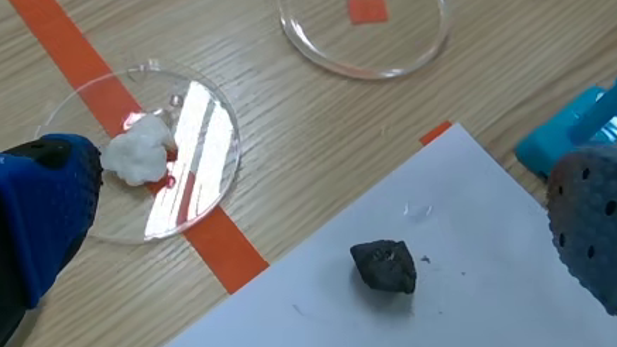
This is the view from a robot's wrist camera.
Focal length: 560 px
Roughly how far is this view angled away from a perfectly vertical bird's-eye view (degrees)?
28 deg

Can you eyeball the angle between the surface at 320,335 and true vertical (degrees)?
89 deg

